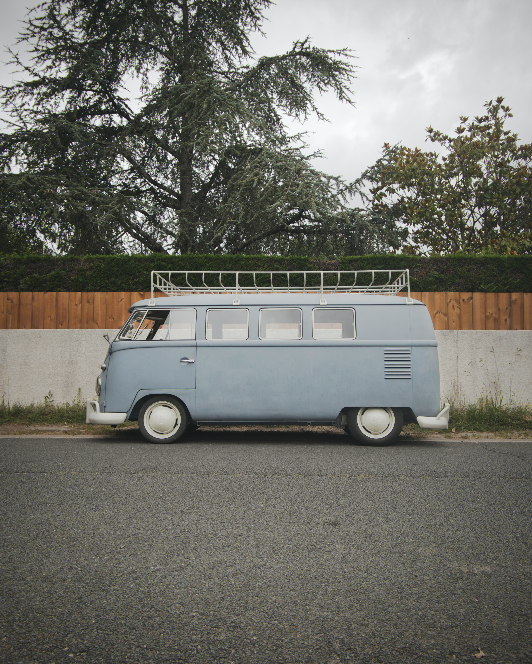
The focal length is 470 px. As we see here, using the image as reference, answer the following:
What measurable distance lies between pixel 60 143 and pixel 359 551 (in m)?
12.7

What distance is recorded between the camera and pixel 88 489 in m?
4.29

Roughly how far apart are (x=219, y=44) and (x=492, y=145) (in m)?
8.94

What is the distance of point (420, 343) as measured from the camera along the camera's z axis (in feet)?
22.3

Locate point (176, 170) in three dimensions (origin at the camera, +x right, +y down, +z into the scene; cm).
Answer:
(-281, -508, 1473)

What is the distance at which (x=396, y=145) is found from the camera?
13.5 meters

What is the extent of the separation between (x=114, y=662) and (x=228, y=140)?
12.2m

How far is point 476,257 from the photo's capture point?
9.39 m

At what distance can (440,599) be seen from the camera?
2.40 m

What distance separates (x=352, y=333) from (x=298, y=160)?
6.66 m

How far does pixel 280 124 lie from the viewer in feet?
48.8

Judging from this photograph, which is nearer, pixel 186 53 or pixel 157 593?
pixel 157 593

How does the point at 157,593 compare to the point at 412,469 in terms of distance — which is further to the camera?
the point at 412,469

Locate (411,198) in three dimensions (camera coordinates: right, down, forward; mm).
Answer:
(4354, -4018, 14000)

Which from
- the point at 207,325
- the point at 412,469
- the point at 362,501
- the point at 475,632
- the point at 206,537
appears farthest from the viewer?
the point at 207,325

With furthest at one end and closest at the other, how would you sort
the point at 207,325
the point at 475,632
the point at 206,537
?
the point at 207,325
the point at 206,537
the point at 475,632

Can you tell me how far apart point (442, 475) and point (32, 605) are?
396 centimetres

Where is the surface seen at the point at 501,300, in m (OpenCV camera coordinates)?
(4.67, -0.62, 9.27)

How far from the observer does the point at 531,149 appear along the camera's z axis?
13375mm

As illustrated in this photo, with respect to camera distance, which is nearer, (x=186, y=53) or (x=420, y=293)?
(x=420, y=293)

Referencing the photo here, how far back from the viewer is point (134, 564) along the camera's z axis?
2760mm

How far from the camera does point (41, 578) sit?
2.60 metres

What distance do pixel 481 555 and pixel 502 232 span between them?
11968 millimetres
